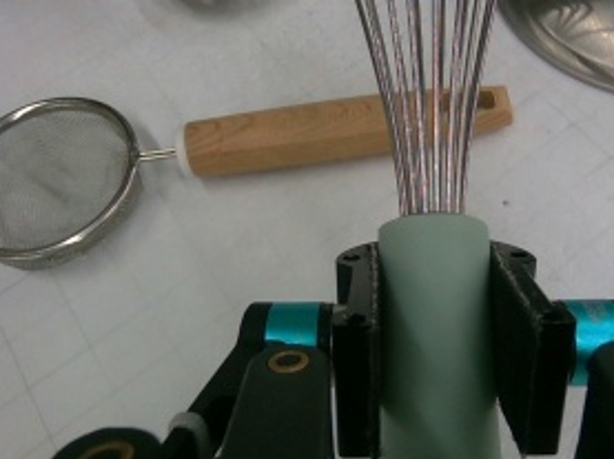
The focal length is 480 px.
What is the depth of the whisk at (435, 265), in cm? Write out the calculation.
True size ~ 2.0 cm
Edges: (382, 267), (488, 264)
Apparent size = sqrt((488 - 382)**2 + (267 - 264)**2) = 106 px
Distance from the camera = focal length * true size / apparent size = 480 * 2.0 / 106 = 9.1 cm
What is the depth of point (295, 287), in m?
0.168
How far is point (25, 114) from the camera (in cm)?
18.7
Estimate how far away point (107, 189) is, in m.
0.187
